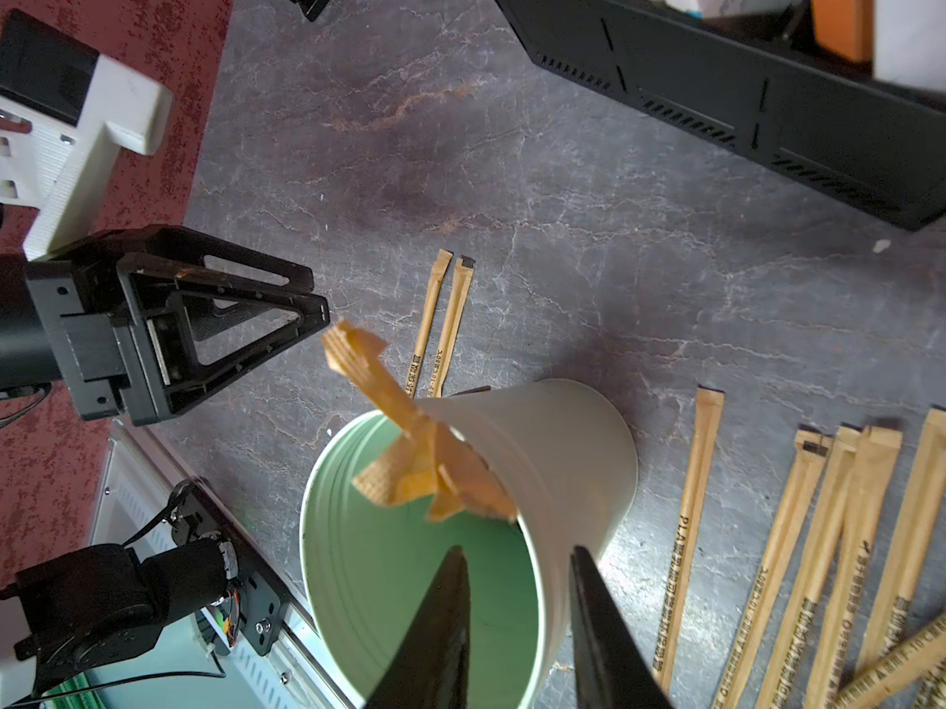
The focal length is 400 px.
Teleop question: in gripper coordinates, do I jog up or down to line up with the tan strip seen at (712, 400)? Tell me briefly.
You'd move down.
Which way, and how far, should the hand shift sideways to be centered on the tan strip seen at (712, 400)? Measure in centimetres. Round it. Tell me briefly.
Something like 11 cm right.
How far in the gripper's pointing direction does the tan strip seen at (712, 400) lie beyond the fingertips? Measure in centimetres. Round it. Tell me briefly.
14 cm from the fingertips.
